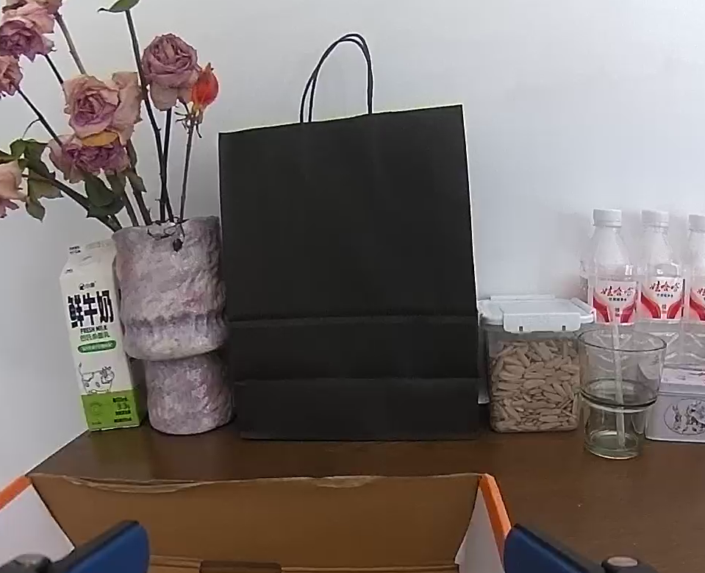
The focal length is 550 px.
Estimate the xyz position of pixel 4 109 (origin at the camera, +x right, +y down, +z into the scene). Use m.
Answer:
(-0.535, -0.309, 0.709)

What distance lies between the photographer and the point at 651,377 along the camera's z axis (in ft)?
1.520

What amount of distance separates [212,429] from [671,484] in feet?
1.651

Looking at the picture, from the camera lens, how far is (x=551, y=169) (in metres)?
0.607

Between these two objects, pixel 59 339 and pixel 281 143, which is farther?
pixel 59 339

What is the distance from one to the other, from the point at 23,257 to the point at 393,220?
57.9 centimetres

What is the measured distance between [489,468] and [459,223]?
23.0 cm

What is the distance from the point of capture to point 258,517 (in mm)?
331

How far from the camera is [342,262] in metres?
0.551

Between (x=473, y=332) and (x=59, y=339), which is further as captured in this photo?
(x=59, y=339)

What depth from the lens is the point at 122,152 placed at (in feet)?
1.644

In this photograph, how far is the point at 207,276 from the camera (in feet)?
1.947

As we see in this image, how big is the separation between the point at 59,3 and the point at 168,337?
39.9 centimetres

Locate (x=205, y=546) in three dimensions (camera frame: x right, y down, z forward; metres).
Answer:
(-0.103, 0.178, 0.339)

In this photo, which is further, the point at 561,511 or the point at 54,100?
the point at 54,100

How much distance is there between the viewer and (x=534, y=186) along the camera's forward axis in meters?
0.613

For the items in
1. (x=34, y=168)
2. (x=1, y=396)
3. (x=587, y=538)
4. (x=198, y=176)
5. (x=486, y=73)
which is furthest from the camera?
(x=1, y=396)

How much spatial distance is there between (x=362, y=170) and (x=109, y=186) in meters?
0.294

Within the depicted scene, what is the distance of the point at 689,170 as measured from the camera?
22.63 inches

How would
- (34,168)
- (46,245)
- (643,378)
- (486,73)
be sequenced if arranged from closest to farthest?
(643,378) < (34,168) < (486,73) < (46,245)

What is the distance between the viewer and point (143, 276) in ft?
1.870

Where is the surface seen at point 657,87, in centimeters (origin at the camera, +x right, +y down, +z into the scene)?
(37.0, -26.2, 56.9)

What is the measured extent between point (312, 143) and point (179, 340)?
0.255m
